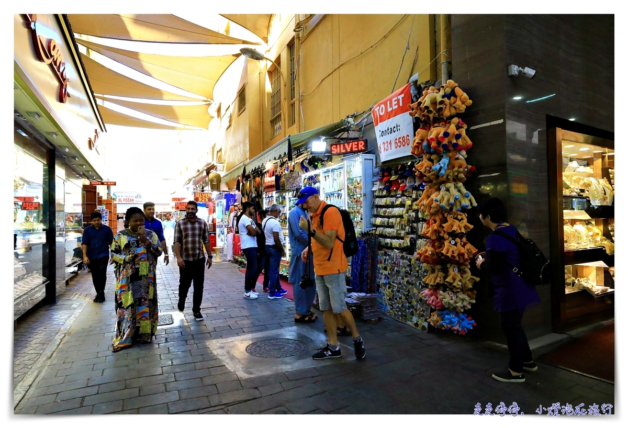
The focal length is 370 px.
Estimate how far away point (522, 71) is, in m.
4.516
